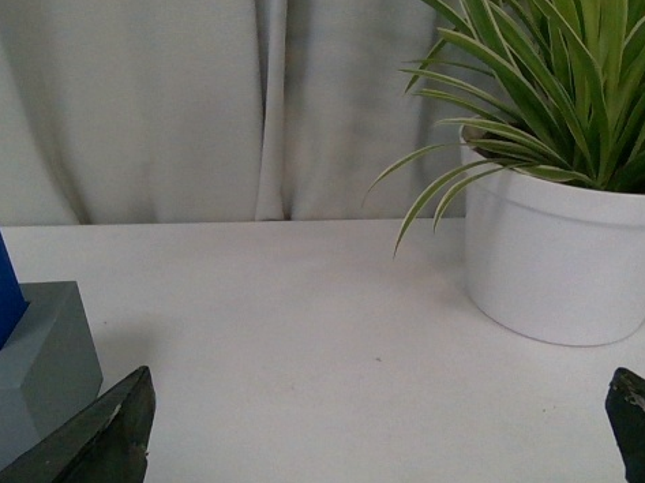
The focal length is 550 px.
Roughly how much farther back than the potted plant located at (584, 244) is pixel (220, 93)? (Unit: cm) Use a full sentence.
Seen from the camera, pixel (220, 93) lies further off than the potted plant located at (584, 244) by about 14.6 centimeters.

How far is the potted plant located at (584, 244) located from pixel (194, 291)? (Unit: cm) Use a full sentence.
The real-world distance between the potted plant located at (584, 244) and pixel (194, 291) is approximately 30.7 centimeters.

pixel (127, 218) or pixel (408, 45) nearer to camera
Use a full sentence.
Comparing how far pixel (127, 218) and pixel (408, 45) are from the camera, the nearer is pixel (408, 45).

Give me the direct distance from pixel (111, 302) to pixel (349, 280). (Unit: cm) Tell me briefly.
The Euclidean distance from pixel (111, 302) to pixel (349, 280) measures 20.5 centimeters.

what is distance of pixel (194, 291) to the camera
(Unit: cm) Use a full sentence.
In this image, the depth of pixel (194, 291) is roughly 46.9 centimeters.

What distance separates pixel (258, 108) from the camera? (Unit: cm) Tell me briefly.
Pixel (258, 108) appears at a camera distance of 50.1 centimeters.

